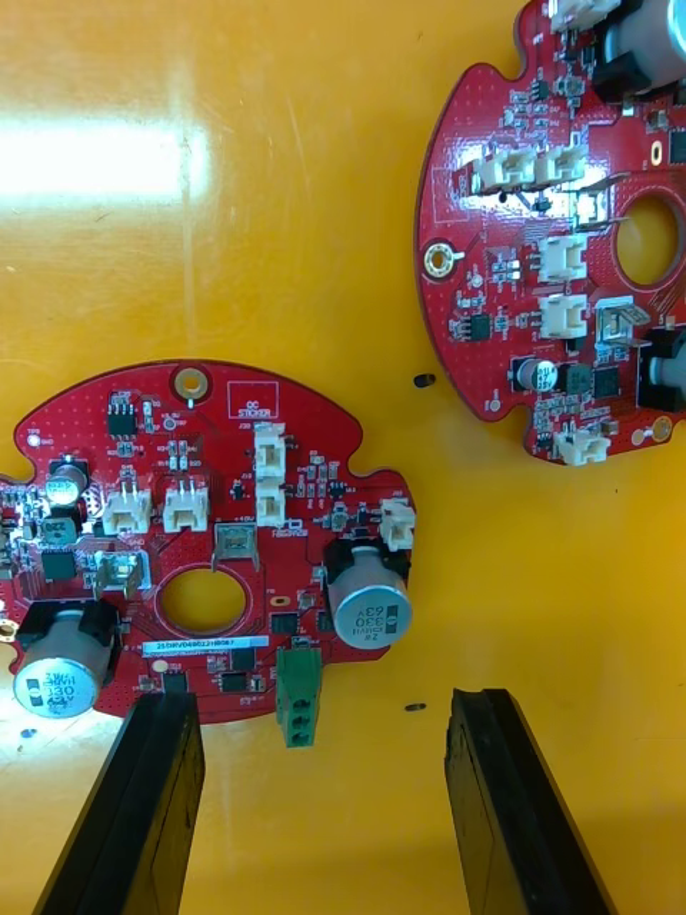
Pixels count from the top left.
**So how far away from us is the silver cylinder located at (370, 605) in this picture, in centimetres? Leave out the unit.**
10.9

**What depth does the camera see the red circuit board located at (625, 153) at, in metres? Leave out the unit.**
0.110

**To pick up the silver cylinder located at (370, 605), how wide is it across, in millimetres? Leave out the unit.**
15

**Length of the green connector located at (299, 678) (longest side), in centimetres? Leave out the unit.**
2.1

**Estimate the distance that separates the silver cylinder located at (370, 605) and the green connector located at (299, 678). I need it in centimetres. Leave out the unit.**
3.1

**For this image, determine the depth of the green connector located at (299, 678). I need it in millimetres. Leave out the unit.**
126

